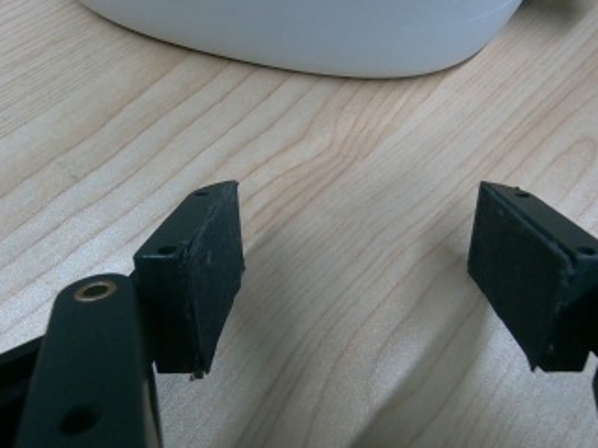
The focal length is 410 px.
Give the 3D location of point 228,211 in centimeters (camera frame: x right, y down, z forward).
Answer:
(-1.5, -0.3, 9.1)

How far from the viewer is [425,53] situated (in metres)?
0.122

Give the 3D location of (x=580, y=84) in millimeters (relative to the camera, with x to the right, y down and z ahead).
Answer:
(95, -47, 129)

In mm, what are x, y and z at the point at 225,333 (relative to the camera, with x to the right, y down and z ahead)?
(-18, 27, 100)

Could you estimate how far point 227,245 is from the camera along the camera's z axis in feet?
0.290

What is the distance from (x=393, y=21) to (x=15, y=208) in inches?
4.66

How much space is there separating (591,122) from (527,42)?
3.9cm

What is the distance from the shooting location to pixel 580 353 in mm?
65

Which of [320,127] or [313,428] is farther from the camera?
[320,127]

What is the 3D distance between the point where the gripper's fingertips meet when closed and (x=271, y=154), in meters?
0.031

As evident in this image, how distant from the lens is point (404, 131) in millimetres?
124

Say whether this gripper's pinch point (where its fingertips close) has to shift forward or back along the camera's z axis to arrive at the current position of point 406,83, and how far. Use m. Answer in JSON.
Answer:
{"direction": "forward", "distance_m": 0.026}

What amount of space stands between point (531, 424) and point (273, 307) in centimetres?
6.5

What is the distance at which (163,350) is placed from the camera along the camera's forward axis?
7.4cm

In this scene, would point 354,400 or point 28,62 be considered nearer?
point 354,400

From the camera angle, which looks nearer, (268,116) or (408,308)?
(408,308)

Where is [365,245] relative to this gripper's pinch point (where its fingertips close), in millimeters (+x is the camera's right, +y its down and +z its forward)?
(5, 10, 1)

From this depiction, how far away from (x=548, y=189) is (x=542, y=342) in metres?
0.063

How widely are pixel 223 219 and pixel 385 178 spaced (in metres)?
0.052

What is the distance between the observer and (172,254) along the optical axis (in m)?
0.070

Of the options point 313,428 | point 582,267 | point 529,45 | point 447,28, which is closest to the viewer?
point 582,267

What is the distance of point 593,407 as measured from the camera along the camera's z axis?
0.285 ft

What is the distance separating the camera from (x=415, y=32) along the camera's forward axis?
4.55 inches

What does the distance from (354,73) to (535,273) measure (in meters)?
0.087

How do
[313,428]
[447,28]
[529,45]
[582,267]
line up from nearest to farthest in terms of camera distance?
1. [582,267]
2. [313,428]
3. [447,28]
4. [529,45]

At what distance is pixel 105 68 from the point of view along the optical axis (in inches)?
5.60

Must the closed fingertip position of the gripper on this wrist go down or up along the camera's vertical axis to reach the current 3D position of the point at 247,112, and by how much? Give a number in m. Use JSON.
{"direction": "up", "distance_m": 0.031}
